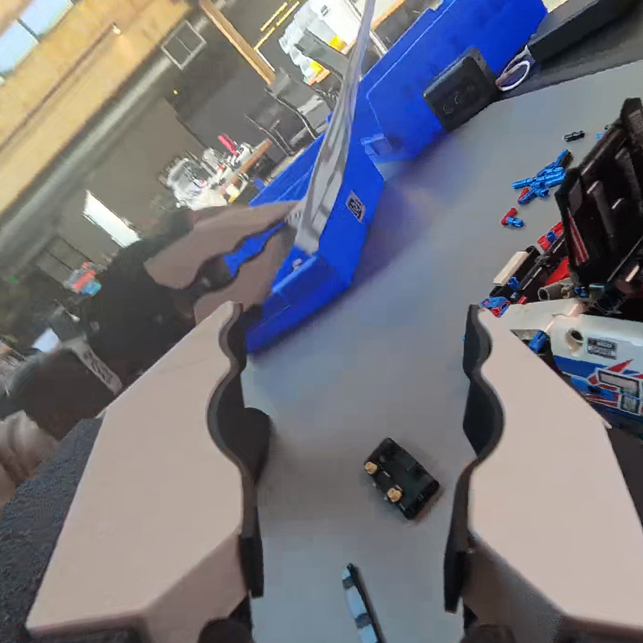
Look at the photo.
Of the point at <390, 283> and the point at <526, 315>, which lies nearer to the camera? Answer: The point at <526, 315>
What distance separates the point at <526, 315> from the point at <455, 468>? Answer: 3.3 in
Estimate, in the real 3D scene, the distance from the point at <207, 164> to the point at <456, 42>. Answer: 180.0 in
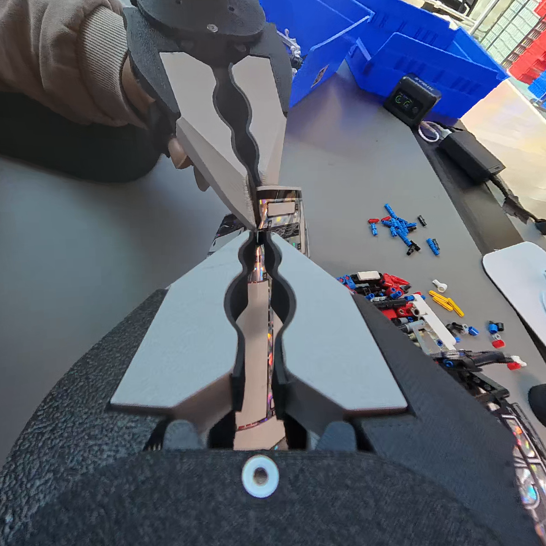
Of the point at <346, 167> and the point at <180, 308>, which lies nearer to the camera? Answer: The point at <180, 308>
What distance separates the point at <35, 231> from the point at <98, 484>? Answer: 10.0 in
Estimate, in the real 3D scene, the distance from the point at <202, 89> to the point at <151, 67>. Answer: 1.0 in
